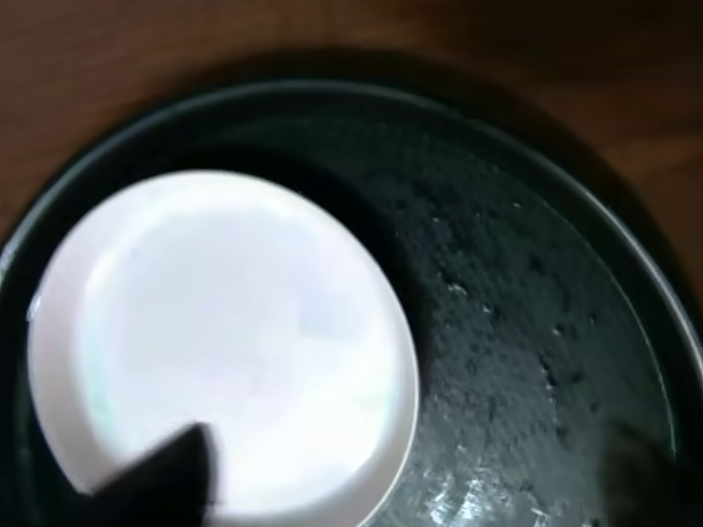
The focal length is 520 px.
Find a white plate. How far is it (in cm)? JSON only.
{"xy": [217, 318], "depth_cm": 25.1}
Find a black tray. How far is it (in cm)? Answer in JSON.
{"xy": [560, 347], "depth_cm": 22.7}
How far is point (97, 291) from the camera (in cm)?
25.9
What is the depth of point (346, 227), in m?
0.235
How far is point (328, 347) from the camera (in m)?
0.244
